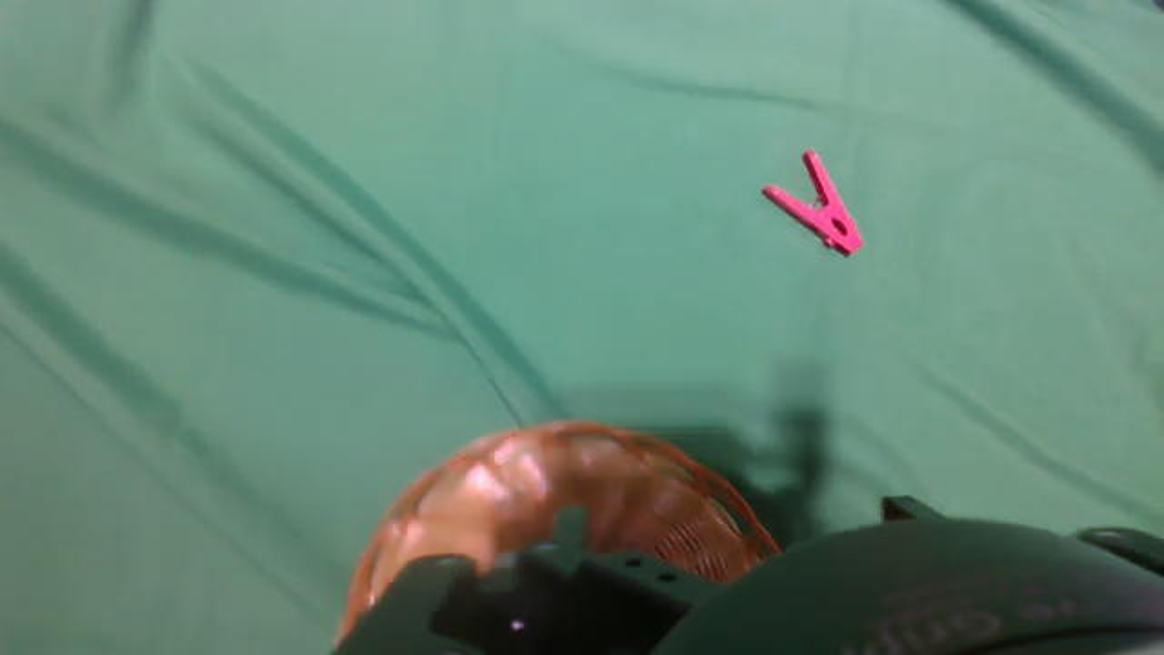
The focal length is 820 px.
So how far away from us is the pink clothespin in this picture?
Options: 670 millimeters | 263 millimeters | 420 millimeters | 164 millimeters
420 millimeters

